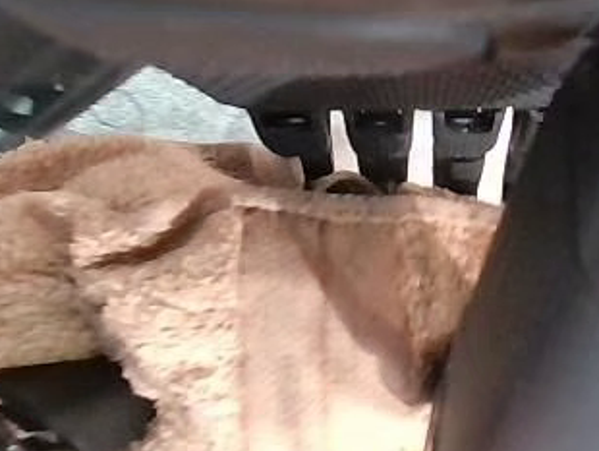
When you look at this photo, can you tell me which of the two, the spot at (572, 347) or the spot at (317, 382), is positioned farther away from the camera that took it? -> the spot at (317, 382)
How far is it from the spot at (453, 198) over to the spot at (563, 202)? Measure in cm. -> 5.5 cm
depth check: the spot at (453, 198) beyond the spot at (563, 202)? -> yes
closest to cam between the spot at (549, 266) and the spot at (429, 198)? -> the spot at (549, 266)
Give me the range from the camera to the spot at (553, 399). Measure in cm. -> 6.9 cm
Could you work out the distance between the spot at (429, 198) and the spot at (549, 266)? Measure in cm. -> 5.3 cm
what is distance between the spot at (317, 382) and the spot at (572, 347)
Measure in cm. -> 6.4 cm
